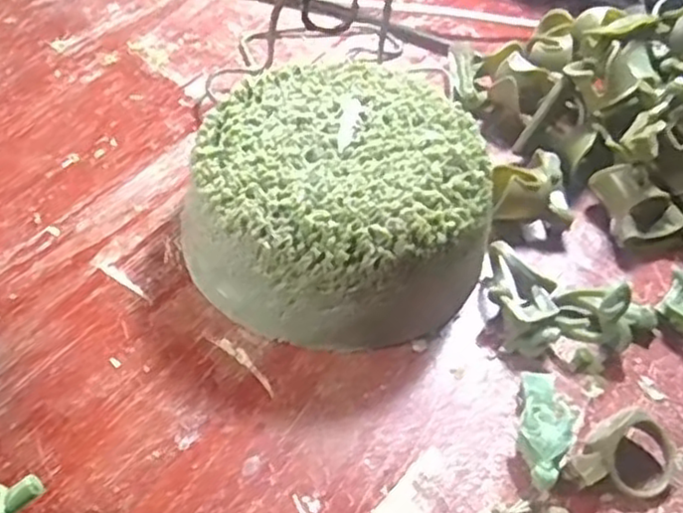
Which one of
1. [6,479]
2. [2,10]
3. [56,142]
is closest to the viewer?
[6,479]

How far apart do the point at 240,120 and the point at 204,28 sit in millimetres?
129

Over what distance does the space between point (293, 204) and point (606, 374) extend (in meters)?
0.122

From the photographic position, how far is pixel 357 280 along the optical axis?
22.2 cm

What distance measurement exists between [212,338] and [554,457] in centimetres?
11.5

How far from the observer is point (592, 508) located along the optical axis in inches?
8.51

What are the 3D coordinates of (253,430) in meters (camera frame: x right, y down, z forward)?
(-0.027, 0.054, 0.223)

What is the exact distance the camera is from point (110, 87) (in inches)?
12.66

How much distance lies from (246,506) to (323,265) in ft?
0.242

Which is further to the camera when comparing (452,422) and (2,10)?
(2,10)

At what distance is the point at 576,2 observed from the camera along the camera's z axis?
40.1 cm

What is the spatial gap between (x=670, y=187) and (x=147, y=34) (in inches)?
9.74

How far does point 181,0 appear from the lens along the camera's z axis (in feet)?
1.216

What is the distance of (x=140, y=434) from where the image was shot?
0.718 feet

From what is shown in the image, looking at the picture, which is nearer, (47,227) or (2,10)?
(47,227)

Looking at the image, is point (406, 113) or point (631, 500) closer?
point (631, 500)

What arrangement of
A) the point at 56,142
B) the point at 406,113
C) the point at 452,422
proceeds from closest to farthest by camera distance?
1. the point at 452,422
2. the point at 406,113
3. the point at 56,142

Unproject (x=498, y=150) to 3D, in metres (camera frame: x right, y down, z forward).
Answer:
(0.070, -0.047, 0.320)

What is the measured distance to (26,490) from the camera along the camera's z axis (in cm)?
17.6

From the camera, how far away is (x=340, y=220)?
222 millimetres

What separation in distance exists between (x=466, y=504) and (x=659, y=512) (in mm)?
59

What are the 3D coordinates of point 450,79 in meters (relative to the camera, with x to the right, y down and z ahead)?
(0.051, -0.082, 0.336)

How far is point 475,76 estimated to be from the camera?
0.346 metres
